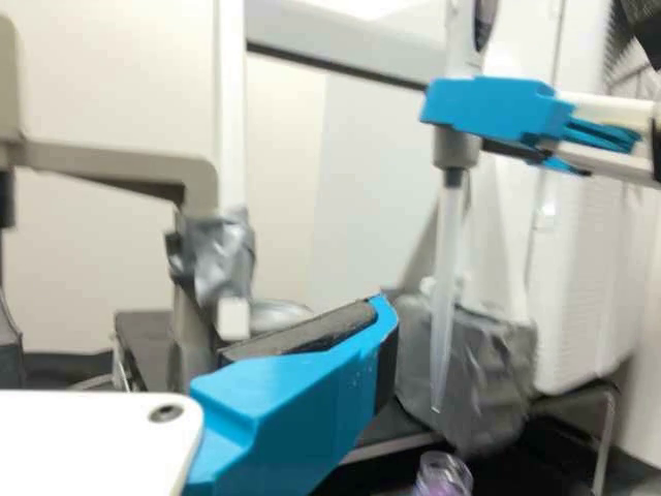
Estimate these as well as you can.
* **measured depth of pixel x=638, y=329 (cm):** 67.1
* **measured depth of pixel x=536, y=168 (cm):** 46.6
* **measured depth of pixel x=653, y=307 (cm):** 67.2
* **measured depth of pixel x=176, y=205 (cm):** 32.4
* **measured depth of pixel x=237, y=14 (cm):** 35.4
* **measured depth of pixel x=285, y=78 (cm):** 111.2
